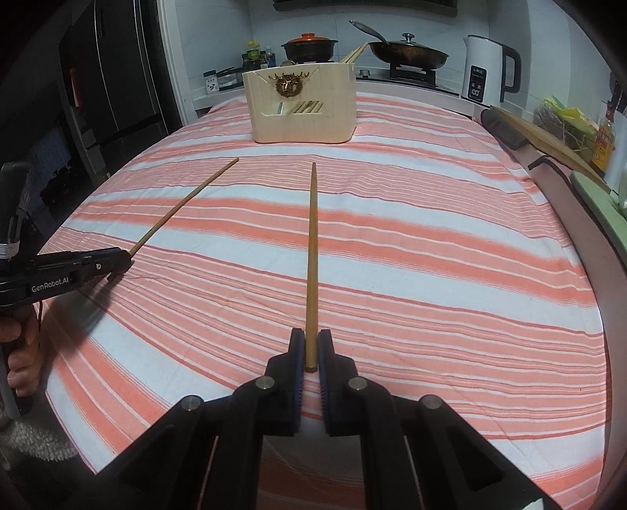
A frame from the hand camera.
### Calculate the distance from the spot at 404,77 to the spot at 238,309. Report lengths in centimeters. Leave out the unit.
102.4

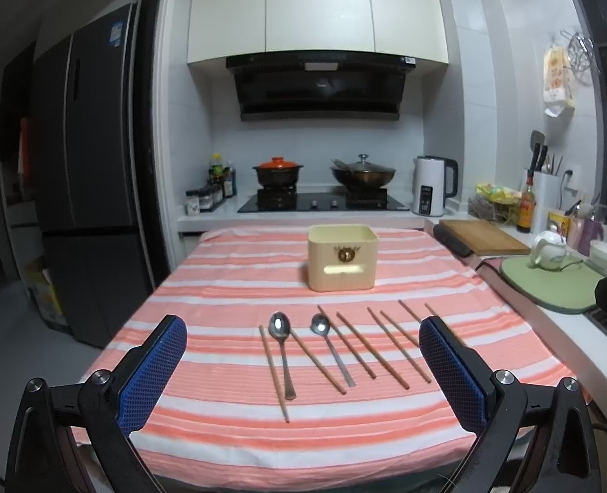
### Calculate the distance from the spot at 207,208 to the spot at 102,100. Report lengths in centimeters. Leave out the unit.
74.8

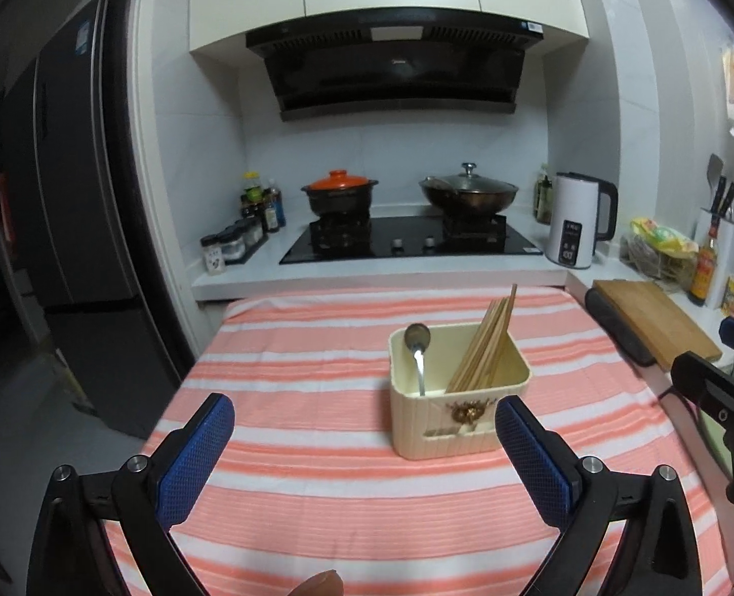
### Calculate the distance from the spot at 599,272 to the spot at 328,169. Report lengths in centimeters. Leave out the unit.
107.2

